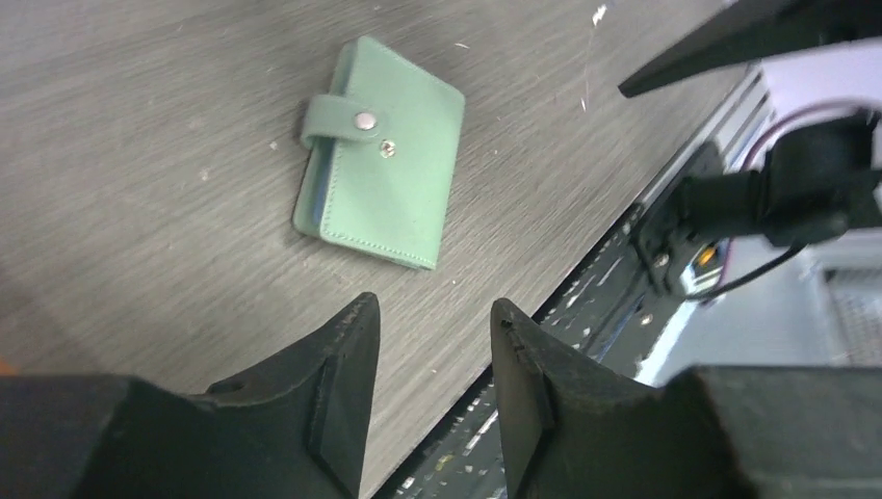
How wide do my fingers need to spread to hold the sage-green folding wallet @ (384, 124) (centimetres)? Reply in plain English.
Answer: From the image, the width of the sage-green folding wallet @ (384, 124) is estimated at 8.2 centimetres.
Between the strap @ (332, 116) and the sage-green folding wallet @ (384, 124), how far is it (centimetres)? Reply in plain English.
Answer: Straight-line distance, the sage-green folding wallet @ (384, 124) to the strap @ (332, 116): 2.9 centimetres.
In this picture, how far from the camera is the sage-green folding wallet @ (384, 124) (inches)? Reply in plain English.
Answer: From where the picture was taken, the sage-green folding wallet @ (384, 124) is about 8.8 inches away.
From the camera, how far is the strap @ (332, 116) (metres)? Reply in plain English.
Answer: The strap @ (332, 116) sits 0.203 metres from the camera.
